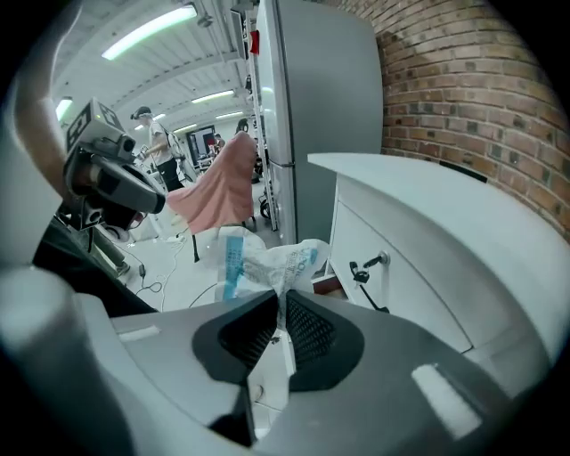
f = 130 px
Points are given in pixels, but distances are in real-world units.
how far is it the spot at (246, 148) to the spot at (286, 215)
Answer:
50.2 cm
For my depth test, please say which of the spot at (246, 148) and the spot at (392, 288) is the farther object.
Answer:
The spot at (246, 148)
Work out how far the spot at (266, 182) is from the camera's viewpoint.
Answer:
114.1 cm
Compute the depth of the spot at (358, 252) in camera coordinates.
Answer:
22.8 cm
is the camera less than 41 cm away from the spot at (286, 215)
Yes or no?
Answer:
No
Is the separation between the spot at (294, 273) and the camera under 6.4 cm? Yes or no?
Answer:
No
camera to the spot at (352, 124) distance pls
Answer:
47.7 cm
